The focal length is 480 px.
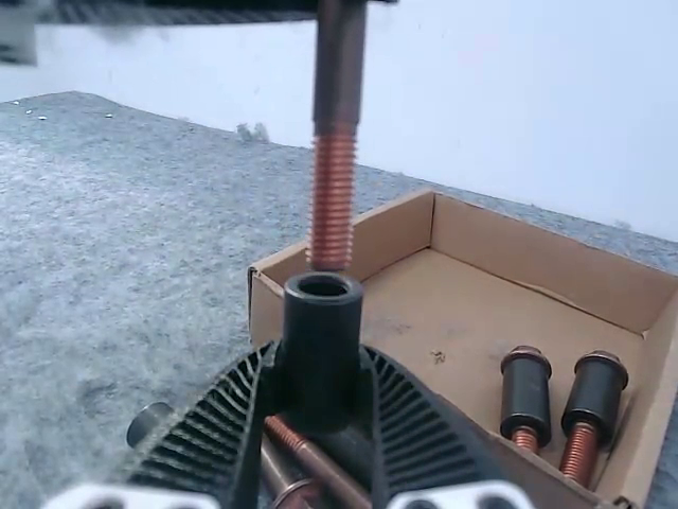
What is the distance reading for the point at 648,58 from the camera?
332 mm

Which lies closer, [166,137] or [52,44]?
[166,137]

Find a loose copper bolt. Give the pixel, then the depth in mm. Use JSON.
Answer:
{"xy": [305, 451], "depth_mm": 165}

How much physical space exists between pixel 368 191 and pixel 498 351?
21.3cm

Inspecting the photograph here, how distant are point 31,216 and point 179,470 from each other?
0.316 metres

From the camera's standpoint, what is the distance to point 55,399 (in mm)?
190

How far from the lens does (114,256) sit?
28.8 centimetres

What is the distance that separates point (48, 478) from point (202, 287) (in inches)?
4.73

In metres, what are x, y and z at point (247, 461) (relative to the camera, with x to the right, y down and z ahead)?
(-0.018, 0.037, 0.085)

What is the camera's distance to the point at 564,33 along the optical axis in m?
0.351

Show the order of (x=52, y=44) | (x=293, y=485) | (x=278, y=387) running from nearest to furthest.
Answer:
(x=278, y=387), (x=293, y=485), (x=52, y=44)

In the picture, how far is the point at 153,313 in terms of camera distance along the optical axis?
9.52 inches

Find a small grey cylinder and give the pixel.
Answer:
[148,422]

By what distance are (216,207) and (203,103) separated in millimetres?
233

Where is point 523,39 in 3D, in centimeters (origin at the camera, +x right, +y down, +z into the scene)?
(13.3, -16.4, 36.5)

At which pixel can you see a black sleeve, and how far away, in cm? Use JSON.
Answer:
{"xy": [320, 329], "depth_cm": 10.5}

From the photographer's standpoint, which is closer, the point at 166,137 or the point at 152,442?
the point at 152,442

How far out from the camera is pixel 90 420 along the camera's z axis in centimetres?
18.3

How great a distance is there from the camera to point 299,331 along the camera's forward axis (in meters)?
0.106

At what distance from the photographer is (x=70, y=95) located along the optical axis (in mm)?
612
